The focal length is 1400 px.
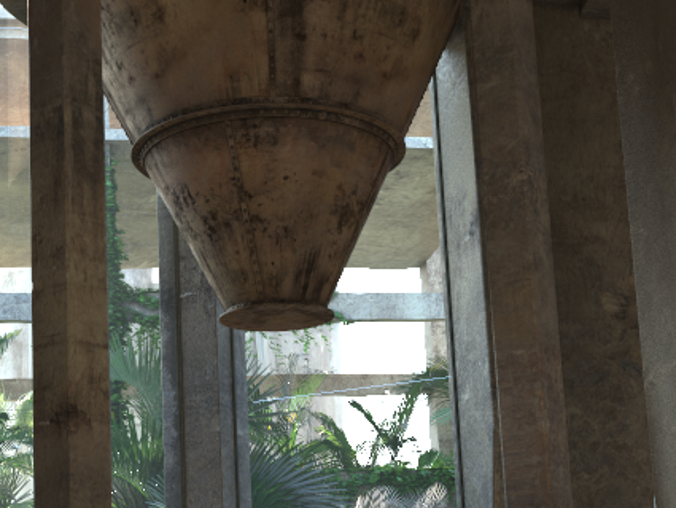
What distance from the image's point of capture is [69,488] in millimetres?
7865

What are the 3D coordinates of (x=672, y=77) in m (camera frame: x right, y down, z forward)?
(1.92, -1.01, 8.06)

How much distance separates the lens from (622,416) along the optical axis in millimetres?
10853

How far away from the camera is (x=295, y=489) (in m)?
42.7

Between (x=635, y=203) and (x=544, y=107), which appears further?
(x=544, y=107)

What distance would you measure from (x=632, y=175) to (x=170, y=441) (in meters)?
32.2

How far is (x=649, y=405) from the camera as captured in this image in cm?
827

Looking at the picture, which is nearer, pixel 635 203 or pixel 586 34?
pixel 635 203

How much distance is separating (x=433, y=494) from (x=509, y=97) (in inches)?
1525

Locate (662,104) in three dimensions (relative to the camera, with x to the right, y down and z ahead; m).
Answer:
(1.89, -0.87, 8.18)

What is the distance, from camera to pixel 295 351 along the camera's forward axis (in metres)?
60.4

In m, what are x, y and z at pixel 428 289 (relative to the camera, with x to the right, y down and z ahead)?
(3.60, 1.41, 55.37)

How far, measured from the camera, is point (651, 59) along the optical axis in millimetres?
8360

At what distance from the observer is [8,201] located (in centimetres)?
5013

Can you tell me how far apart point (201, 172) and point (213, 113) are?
1.39ft

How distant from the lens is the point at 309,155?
9.62 meters

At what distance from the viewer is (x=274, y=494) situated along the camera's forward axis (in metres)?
42.3

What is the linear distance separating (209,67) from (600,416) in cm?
405

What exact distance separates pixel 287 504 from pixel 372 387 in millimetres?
11768

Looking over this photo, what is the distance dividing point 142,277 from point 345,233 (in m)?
53.0
